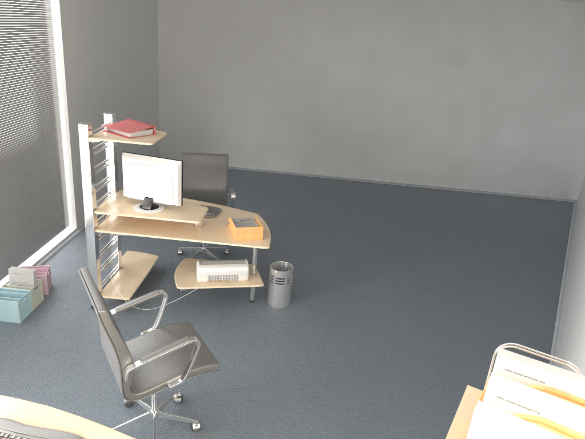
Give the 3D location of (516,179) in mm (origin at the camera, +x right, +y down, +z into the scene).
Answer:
(3682, -654, 8341)

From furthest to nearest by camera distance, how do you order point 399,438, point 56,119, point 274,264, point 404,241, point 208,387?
point 404,241
point 56,119
point 274,264
point 208,387
point 399,438

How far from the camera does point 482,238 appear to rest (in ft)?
21.4

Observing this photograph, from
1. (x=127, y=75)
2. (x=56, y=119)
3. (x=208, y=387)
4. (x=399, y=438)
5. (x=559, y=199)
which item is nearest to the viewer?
(x=399, y=438)

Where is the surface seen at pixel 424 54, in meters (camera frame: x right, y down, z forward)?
(2.01, -2.52, 7.71)

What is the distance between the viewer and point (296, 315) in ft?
14.6

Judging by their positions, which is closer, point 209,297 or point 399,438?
point 399,438

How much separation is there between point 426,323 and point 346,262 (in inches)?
50.1

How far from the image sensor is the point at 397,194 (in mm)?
7985

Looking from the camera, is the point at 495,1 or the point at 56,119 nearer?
the point at 56,119

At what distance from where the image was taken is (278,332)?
419 cm

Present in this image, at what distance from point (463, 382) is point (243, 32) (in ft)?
19.8

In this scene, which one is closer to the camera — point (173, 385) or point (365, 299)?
point (173, 385)

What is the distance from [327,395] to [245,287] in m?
1.58

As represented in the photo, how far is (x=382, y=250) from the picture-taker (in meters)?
5.92

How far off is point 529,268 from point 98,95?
211 inches

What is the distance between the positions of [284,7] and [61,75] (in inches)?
148

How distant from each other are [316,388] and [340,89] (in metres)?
5.48

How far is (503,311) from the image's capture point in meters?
4.83

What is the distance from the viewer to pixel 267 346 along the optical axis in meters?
4.00

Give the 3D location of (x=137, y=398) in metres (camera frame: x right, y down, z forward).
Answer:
(-0.83, 0.95, 2.70)

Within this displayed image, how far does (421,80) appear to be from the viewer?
785cm

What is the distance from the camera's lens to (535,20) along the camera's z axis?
7.46 m
